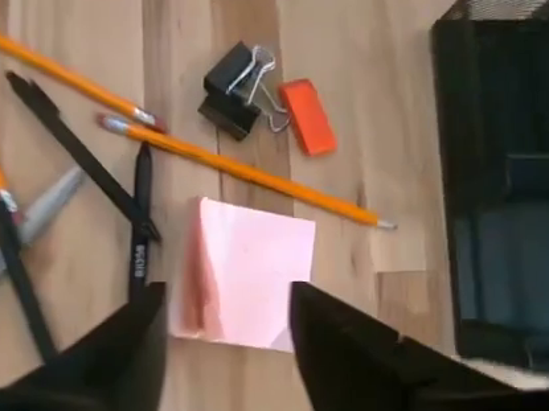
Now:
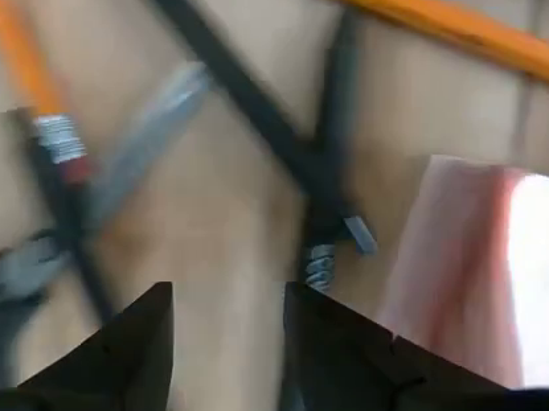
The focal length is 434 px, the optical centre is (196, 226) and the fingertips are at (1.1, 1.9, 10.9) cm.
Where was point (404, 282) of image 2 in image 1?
[181, 261]
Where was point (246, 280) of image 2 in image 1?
[106, 273]
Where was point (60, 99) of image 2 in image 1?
[5, 182]
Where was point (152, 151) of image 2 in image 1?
[57, 206]
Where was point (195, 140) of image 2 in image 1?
[78, 202]
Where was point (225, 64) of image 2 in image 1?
[92, 166]
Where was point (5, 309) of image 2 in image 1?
out of view
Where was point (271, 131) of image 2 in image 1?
[113, 194]
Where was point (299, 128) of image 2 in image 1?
[126, 194]
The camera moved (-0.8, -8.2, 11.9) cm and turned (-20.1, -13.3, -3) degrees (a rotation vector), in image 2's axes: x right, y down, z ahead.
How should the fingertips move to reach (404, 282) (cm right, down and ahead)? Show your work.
In image 1: (181, 261)
Lens distortion: small
Without the rotation = (181, 261) rotated by (20.1, 13.3, 3) degrees = (287, 106)
Shift in y = 106 − 282 = -176 px
Pixels from centre = 106 − 226 = -120 px
Depth = (focal length × move down − pixels from centre × move ahead) ÷ shift = (434 × (-8.2) − (-120) × 11.9) ÷ (-176) = (-3558.8 − (-1428)) ÷ (-176) = -2130.8 ÷ (-176) = 12.1 cm
Right of the camera = (x − centre x) × depth ÷ focal length = (404 − 196) × 12.1 ÷ 434 = 5.8 cm
Down from the camera = (y − centre y) × depth ÷ focal length = (282 − 226) × 12.1 ÷ 434 = 1.6 cm
Offset = (right, down, depth) − fingertips = (5.8, 1.6, 12.1) − (1.1, 1.9, 10.9) = (4.7, -0.3, 1.2) cm
Between the fingers? maybe
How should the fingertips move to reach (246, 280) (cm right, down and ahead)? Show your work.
In image 1: (106, 273)
Lens distortion: small
Without the rotation = (106, 273) rotated by (20.1, 13.3, 3) degrees = (210, 116)
Shift in y = 116 − 280 = -164 px
Pixels from centre = 116 − 226 = -110 px
Depth = (focal length × move down − pixels from centre × move ahead) ÷ shift = (434 × (-8.2) − (-110) × 11.9) ÷ (-164) = (-3558.8 − (-1309)) ÷ (-164) = -2249.8 ÷ (-164) = 13.7 cm
Right of the camera = (x − centre x) × depth ÷ focal length = (246 − 196) × 13.7 ÷ 434 = 1.6 cm
Down from the camera = (y − centre y) × depth ÷ focal length = (280 − 226) × 13.7 ÷ 434 = 1.7 cm
Offset = (right, down, depth) − fingertips = (1.6, 1.7, 13.7) − (1.1, 1.9, 10.9) = (0.5, -0.2, 2.8) cm
Between the fingers? no
